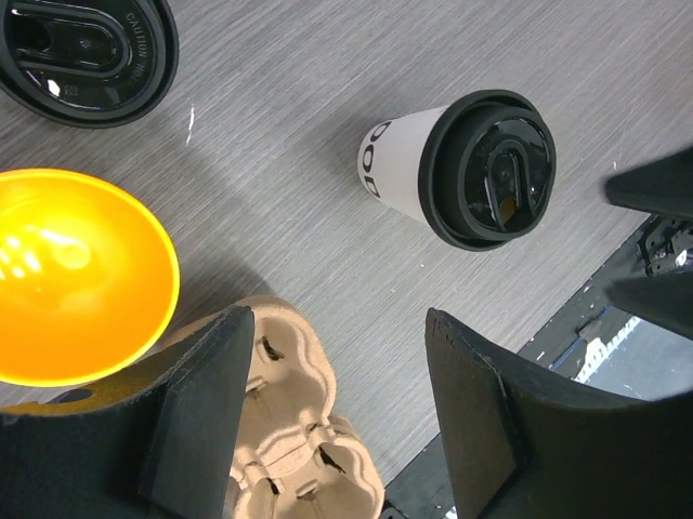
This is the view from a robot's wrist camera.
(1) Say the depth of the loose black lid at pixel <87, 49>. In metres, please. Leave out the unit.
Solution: 0.200
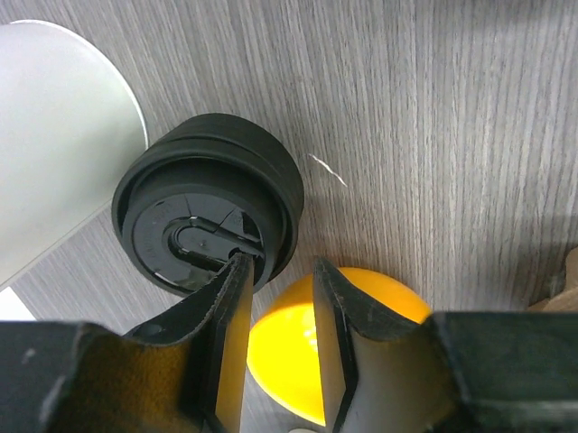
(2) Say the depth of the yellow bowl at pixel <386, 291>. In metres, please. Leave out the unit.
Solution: 0.178
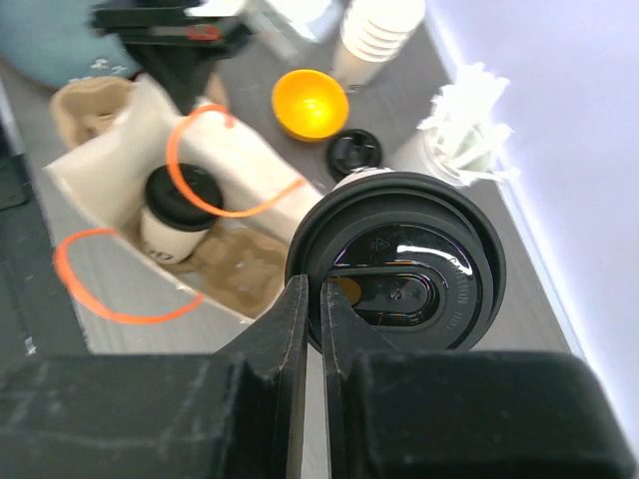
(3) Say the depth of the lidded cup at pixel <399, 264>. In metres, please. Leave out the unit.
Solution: 0.144
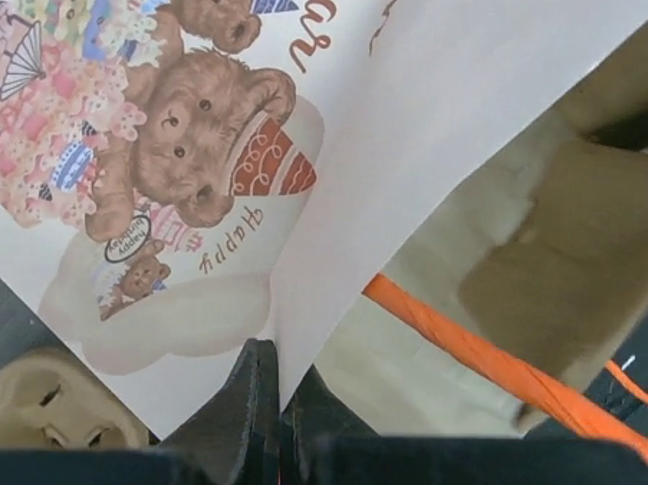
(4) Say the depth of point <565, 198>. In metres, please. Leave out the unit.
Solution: 0.178
